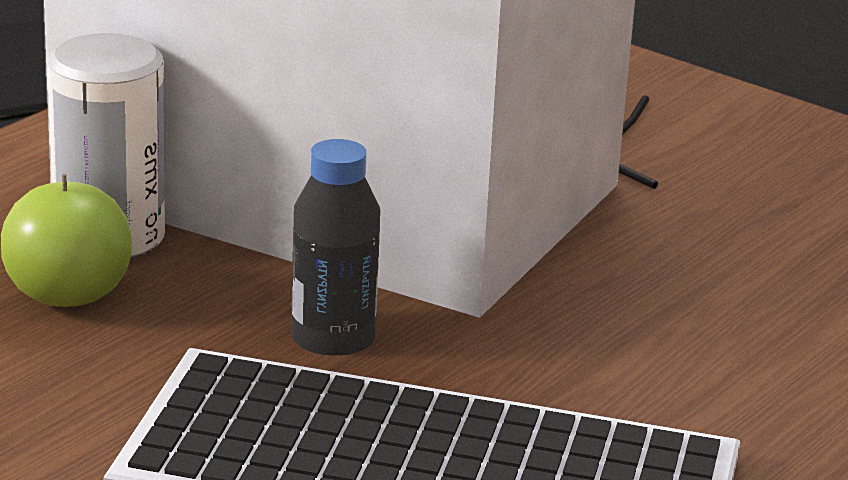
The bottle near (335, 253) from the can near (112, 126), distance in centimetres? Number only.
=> 16
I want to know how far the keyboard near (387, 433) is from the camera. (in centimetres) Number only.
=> 116
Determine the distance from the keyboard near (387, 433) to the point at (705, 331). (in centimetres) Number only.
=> 23
